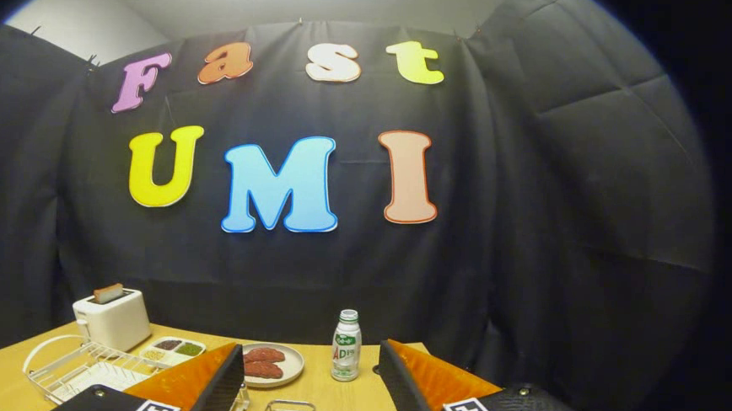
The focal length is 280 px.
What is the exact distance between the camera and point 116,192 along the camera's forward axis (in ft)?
2.219

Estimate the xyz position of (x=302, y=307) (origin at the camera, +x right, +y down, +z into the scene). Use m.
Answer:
(-0.170, 0.325, 0.701)

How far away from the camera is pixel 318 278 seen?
2.344 feet

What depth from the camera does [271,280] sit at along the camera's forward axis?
2.320 ft

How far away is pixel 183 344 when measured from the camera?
0.523m

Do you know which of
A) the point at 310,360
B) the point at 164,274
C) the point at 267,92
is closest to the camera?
the point at 310,360

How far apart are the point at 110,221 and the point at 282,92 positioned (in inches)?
31.24

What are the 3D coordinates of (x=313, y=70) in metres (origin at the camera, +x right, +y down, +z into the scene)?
(-0.151, -0.529, 0.818)

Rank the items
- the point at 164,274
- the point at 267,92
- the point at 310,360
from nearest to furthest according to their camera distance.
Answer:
the point at 310,360 < the point at 164,274 < the point at 267,92

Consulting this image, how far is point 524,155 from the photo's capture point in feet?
2.382

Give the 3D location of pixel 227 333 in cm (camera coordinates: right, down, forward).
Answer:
(-41.1, 44.5, 67.4)

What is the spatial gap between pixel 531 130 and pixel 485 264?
498mm

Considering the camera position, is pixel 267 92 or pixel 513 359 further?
pixel 267 92

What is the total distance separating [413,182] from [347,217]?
0.219 meters

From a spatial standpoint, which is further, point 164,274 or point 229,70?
point 229,70

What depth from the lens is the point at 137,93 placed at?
0.726 metres

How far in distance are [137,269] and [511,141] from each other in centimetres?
130.3

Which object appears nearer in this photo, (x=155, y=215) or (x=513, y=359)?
(x=513, y=359)

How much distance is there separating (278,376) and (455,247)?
0.618 metres

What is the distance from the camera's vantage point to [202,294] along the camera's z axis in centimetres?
68.3

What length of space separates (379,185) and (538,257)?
0.505m

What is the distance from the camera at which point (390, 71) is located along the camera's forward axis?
2.751 ft

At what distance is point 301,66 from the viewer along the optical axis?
2.681 feet
